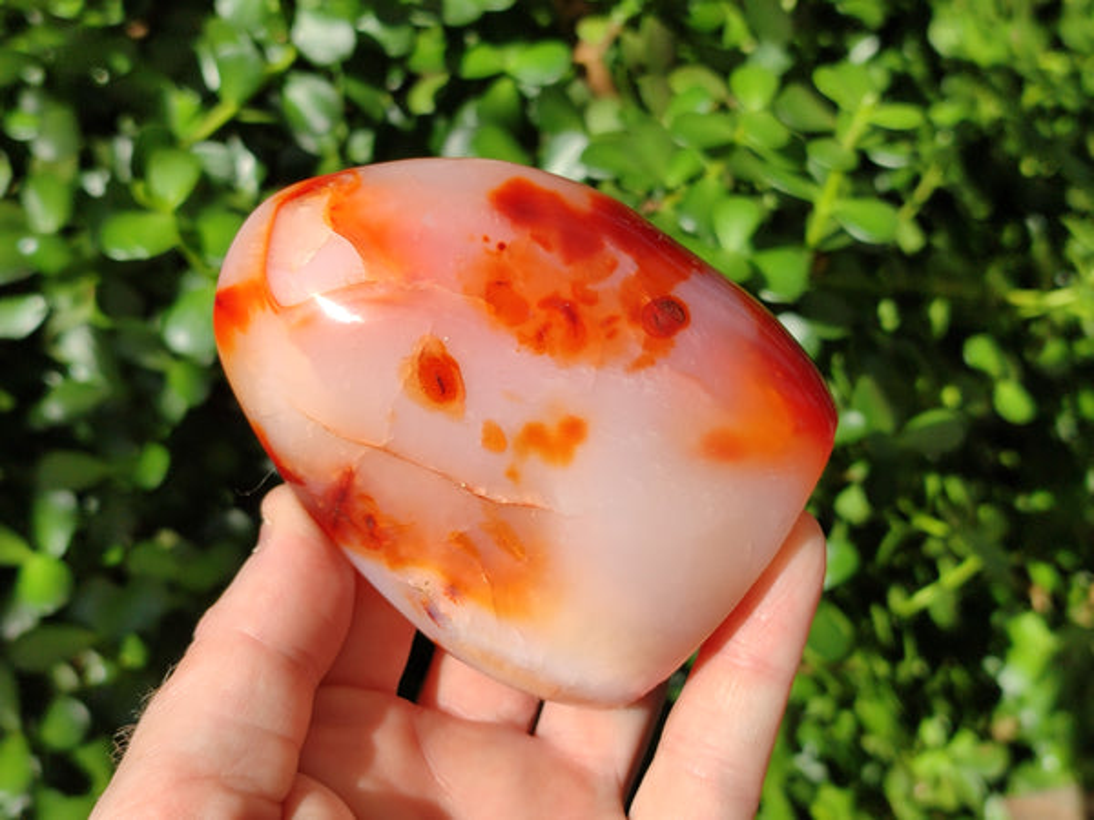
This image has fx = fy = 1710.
**Question:** Along the viewing direction, how far away is the orange and white stone located at <522, 416> (cm)?
**Answer:** 26.2 cm

**Question:** How wide does the orange and white stone located at <522, 416> measure (cm)?
**Answer:** 9.6 cm

